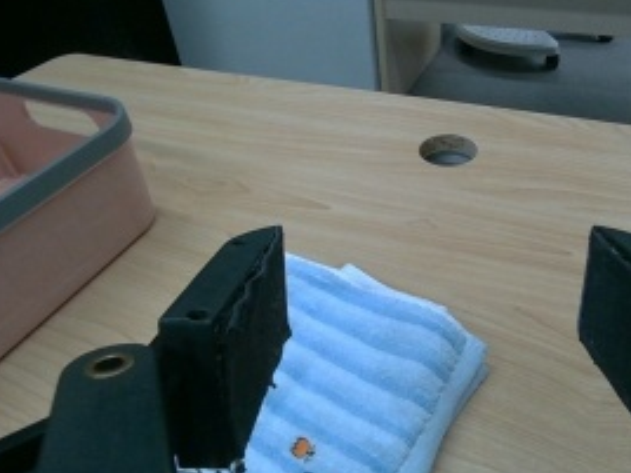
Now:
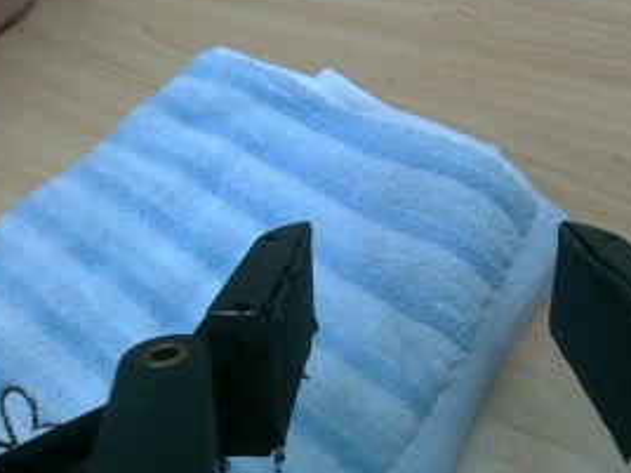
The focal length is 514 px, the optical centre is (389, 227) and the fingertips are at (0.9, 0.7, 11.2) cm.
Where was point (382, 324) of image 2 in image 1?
[388, 403]
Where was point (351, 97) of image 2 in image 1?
[365, 282]
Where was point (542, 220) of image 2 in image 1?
[469, 346]
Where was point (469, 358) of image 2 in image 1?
[433, 417]
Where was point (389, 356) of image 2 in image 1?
[392, 418]
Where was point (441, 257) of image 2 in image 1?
[416, 367]
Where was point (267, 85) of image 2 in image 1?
[316, 276]
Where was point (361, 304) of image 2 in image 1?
[377, 394]
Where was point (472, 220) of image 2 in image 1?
[431, 347]
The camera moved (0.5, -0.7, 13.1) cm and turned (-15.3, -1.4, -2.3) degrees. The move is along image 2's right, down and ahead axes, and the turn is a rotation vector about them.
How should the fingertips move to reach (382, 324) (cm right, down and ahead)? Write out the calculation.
In image 1: (388, 403)
Lens distortion: small
With the camera's turn undone = (388, 403) rotated by (15.3, 1.4, 2.3) degrees = (396, 259)
Disparity in y = 259 - 324 = -65 px
Pixels from centre = 259 - 227 = 32 px
Depth = (focal length * move down - pixels from centre * move ahead) / disparity = (514 * (-0.7) - 32 * 13.1) / (-65) = (-359.8 - 419.2) / (-65) = -779 / (-65) = 12.0 cm
Right of the camera = (x - centre x) * depth / focal length = (382 - 389) * 12.0 / 514 = -0.2 cm
Down from the camera = (y - centre y) * depth / focal length = (324 - 227) * 12.0 / 514 = 2.3 cm
Offset = (right, down, depth) - fingertips = (-0.2, 2.3, 12.0) - (0.9, 0.7, 11.2) = (-1.1, 1.6, 0.8) cm
Would closing now pinch that exact spot? maybe
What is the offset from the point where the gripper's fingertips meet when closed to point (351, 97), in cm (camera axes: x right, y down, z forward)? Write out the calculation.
In image 1: (365, 282)
Lens distortion: small
With the camera's turn undone = (365, 282) rotated by (15.3, 1.4, 2.3) degrees = (378, 143)
Disparity in y = 143 - 97 = 46 px
Pixels from centre = 143 - 227 = -84 px
Depth = (focal length * move down - pixels from centre * move ahead) / disparity = (514 * (-0.7) - (-84) * 13.1) / 46 = (-359.8 - (-1100.4)) / 46 = 740.6 / 46 = 16.1 cm
Right of the camera = (x - centre x) * depth / focal length = (351 - 389) * 16.1 / 514 = -1.2 cm
Down from the camera = (y - centre y) * depth / focal length = (97 - 227) * 16.1 / 514 = -4.1 cm
Offset = (right, down, depth) - fingertips = (-1.2, -4.1, 16.1) - (0.9, 0.7, 11.2) = (-2.1, -4.8, 4.9) cm
Would closing now pinch that exact spot? no
